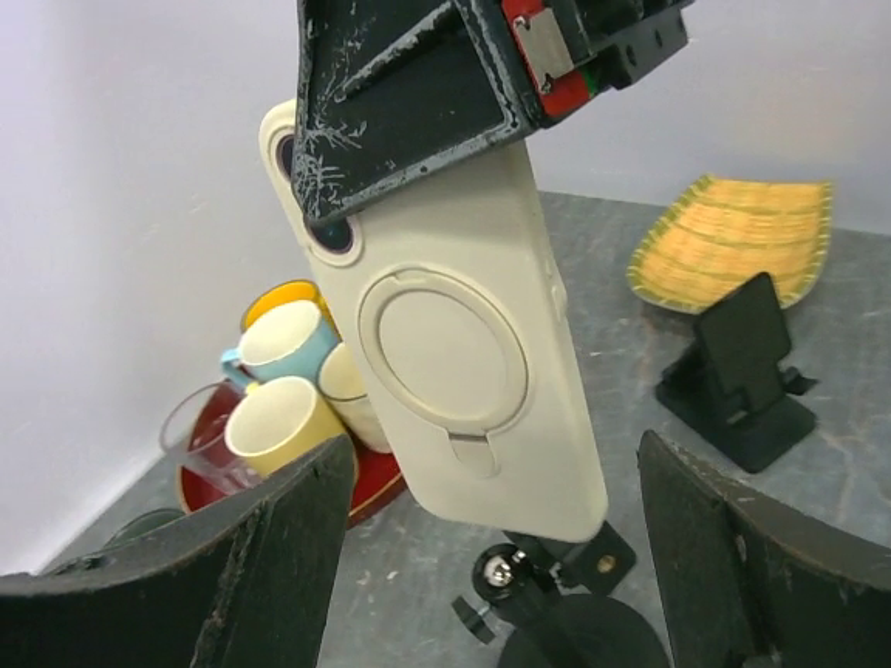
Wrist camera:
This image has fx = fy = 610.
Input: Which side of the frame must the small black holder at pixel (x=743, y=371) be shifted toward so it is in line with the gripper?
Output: left
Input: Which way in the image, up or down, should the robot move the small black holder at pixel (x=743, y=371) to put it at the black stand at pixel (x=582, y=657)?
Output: down
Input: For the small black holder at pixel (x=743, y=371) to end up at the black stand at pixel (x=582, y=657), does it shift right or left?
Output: left
